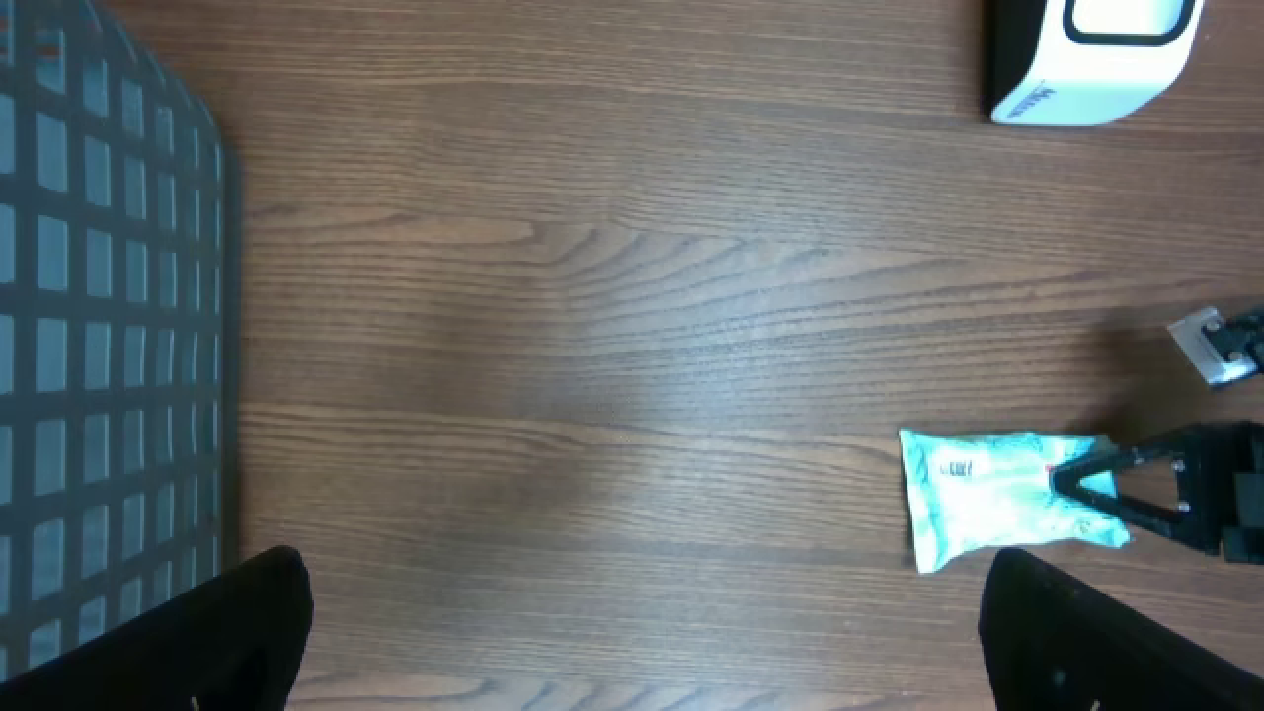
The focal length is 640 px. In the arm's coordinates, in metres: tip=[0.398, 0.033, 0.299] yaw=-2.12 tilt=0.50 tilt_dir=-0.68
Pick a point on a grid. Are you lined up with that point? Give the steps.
Grid: at (111, 151)
Spot straight below the gripper: (600, 429)
Offset right in the picture ~ -0.202 m
Offset up in the picture ~ 0.124 m
Picture right, in the arm's axes = (cos(yaw), sin(yaw)) = (cos(-2.12), sin(-2.12)) = (-0.522, -0.853)
Picture up, in the arm's axes = (-sin(yaw), cos(yaw)) = (0.853, -0.522)
Move = offset right * picture right + offset up * picture up = -0.202 * (-0.522, -0.853) + 0.124 * (0.853, -0.522) = (0.211, 0.108) m
Target = tip + move = (0.398, 0.033) + (0.211, 0.108) = (0.609, 0.141) m
Length of the move = sqrt(0.211**2 + 0.108**2) = 0.237 m
Lined up (within 0.02 m)? 0.237 >= 0.02, so no
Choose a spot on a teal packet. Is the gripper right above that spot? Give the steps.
Teal packet: at (984, 502)
Spot straight below the gripper: (600, 429)
Offset right in the picture ~ 0.242 m
Offset up in the picture ~ -0.045 m
Picture right, in the arm's axes = (cos(yaw), sin(yaw)) = (cos(-2.12), sin(-2.12)) = (-0.522, -0.853)
Picture up, in the arm's axes = (-sin(yaw), cos(yaw)) = (0.853, -0.522)
Move = offset right * picture right + offset up * picture up = 0.242 * (-0.522, -0.853) + (-0.045) * (0.853, -0.522) = (-0.165, -0.183) m
Target = tip + move = (0.398, 0.033) + (-0.165, -0.183) = (0.233, -0.150) m
Length of the move = sqrt((-0.165)**2 + (-0.183)**2) = 0.246 m
Lined up (within 0.02 m)? 0.246 >= 0.02, so no
